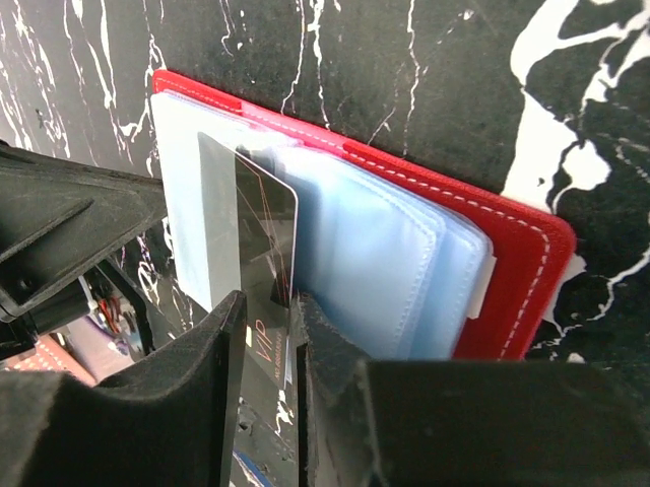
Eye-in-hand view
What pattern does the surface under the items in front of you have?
It is black with irregular white veins, like marble.
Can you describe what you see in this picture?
A black gripper is at a dark card in an open red card holder with clear plastic sleeves, lying on a black and white marbled surface.
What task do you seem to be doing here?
I seem to be sliding a dark card into or out of a clear sleeve in a card holder.
Need depth of the point at (238, 24) from the camera. Use centimeters. Number only.
13.1
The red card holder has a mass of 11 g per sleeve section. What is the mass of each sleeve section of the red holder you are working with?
11 g
